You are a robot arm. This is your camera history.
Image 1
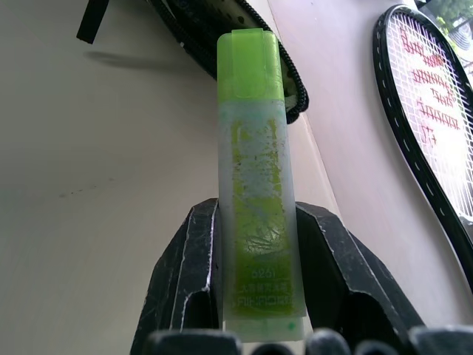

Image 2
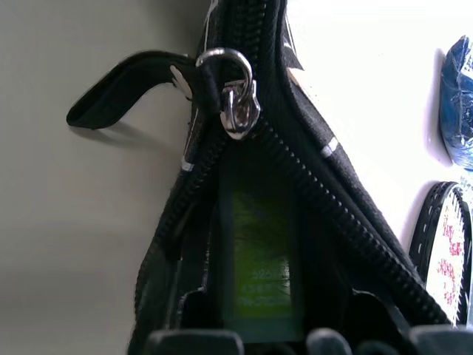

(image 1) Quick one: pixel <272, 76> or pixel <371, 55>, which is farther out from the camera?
pixel <371, 55>

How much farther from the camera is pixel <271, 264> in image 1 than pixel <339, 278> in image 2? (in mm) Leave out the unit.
21

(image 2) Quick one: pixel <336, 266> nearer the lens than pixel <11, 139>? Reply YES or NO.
YES

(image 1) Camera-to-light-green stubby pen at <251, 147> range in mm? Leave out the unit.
90

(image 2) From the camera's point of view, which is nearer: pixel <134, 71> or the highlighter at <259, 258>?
highlighter at <259, 258>

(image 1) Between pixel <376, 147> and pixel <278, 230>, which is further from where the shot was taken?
pixel <376, 147>

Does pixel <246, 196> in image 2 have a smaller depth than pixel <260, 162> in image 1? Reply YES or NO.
YES

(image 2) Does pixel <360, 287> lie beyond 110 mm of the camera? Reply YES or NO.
NO

